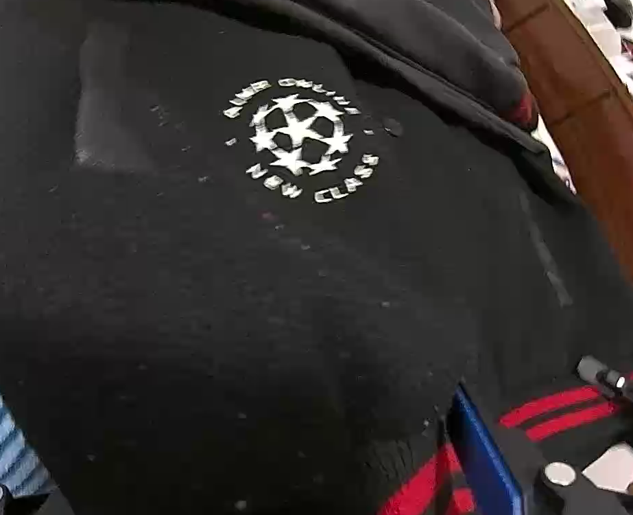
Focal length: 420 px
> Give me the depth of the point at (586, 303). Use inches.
13.5 in
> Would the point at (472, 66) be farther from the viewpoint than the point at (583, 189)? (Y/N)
N
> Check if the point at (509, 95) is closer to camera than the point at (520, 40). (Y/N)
Y
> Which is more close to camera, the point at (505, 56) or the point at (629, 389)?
the point at (629, 389)
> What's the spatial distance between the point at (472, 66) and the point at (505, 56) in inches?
2.7 in
